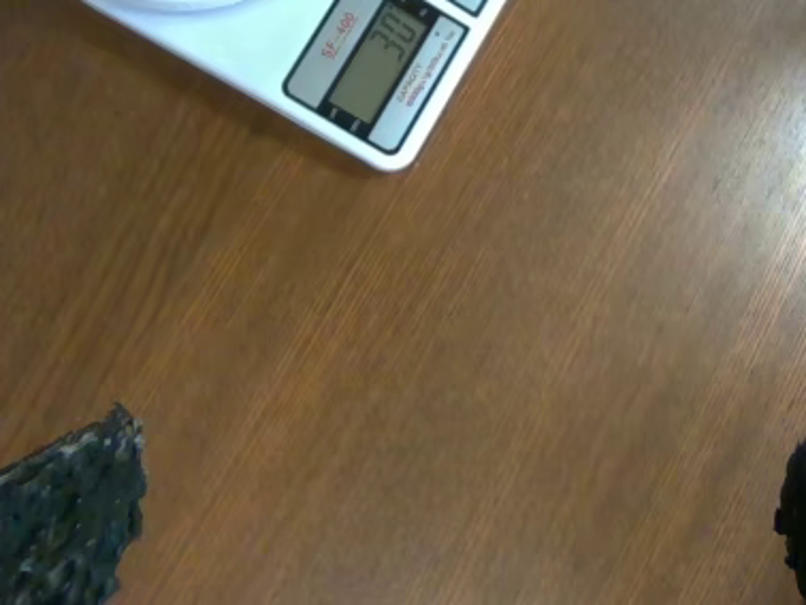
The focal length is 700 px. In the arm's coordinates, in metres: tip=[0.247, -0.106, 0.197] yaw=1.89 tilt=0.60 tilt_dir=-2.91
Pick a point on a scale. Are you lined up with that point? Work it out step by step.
Scale: at (333, 11)
Going straight down, the gripper lands at: (442, 368)
Error right in the picture ≈ -0.048 m
Error up in the picture ≈ 0.151 m
Picture right, in the arm's axes = (cos(yaw), sin(yaw)) = (cos(1.89), sin(1.89)) = (-0.314, 0.949)
Picture up, in the arm's axes = (-sin(yaw), cos(yaw)) = (-0.949, -0.314)
Move = error right · picture right + error up · picture up = -0.048 · (-0.314, 0.949) + 0.151 · (-0.949, -0.314) = (-0.128, -0.093) m
Goal = tip + move = (0.247, -0.106) + (-0.128, -0.093) = (0.119, -0.199) m
Length of the move = √((-0.128)² + (-0.093)²) = 0.158 m
Lined up (within 0.02 m)? 0.158 ≥ 0.02, so no
